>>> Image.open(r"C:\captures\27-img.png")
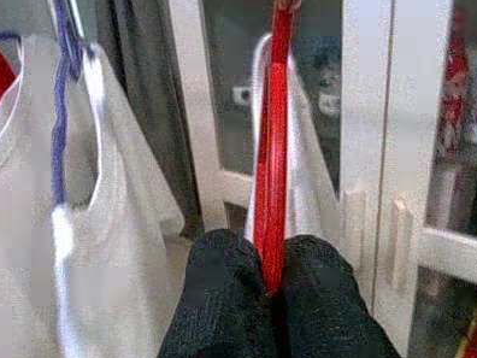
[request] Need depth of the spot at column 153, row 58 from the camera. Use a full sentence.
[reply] In this image, the depth of the spot at column 153, row 58 is roughly 122.3 centimetres.
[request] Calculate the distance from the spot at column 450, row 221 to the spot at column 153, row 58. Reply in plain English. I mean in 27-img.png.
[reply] Straight-line distance, the spot at column 450, row 221 to the spot at column 153, row 58: 81.5 centimetres.
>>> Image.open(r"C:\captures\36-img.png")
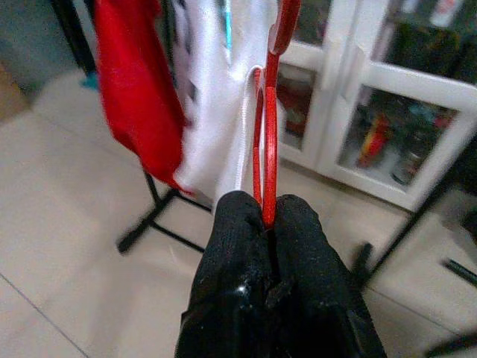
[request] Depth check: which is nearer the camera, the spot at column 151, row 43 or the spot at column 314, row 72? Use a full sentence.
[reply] Looking at the spot at column 151, row 43 and the spot at column 314, row 72, what sits nearer the lens is the spot at column 151, row 43.
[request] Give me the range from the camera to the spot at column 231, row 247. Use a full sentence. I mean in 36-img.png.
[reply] The estimated depth of the spot at column 231, row 247 from the camera is 6.6 centimetres.
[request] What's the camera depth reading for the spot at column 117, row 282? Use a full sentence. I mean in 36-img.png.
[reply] The spot at column 117, row 282 sits 89.1 centimetres from the camera.
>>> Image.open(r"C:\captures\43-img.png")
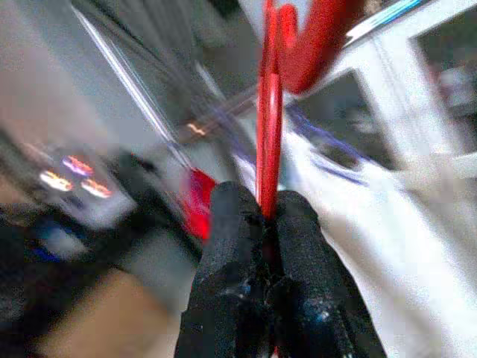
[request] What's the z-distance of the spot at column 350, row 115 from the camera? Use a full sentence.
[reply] The estimated depth of the spot at column 350, row 115 from the camera is 87.8 centimetres.
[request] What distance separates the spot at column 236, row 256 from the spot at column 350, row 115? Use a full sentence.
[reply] The direct distance between the spot at column 236, row 256 and the spot at column 350, row 115 works out to 90.1 centimetres.
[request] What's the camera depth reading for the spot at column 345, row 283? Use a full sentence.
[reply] The spot at column 345, row 283 sits 6.2 centimetres from the camera.
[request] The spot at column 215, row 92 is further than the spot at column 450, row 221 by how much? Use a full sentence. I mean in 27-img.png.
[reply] How much farther the spot at column 215, row 92 is than the spot at column 450, row 221 from the camera: 15.4 centimetres.
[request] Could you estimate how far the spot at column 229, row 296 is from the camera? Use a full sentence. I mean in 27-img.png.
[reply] The range from the camera to the spot at column 229, row 296 is 6.9 centimetres.
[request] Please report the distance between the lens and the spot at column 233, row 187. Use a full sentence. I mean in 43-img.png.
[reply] The distance between the lens and the spot at column 233, row 187 is 8.7 centimetres.
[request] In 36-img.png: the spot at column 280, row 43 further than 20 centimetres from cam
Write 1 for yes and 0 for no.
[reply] 0
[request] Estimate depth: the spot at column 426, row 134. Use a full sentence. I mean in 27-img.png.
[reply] The distance from the camera to the spot at column 426, row 134 is 63.9 centimetres.
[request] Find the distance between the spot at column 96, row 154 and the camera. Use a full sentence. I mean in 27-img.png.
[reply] Seen from the camera, the spot at column 96, row 154 lies at a depth of 38.0 centimetres.
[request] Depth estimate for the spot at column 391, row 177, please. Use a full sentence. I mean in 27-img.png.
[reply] The camera sees the spot at column 391, row 177 at a depth of 68.7 centimetres.
